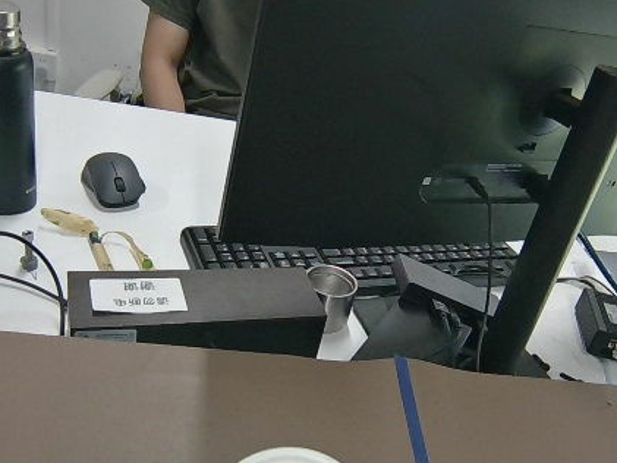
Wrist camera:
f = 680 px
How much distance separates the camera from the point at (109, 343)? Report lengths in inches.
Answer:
19.4 in
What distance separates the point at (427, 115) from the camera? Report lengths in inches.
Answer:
22.0 in
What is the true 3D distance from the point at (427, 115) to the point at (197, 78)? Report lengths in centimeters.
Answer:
93.8 cm
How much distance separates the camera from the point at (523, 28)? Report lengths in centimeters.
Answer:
53.6 cm
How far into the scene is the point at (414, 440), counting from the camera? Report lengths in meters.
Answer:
0.465 m
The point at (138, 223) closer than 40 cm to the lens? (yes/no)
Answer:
no
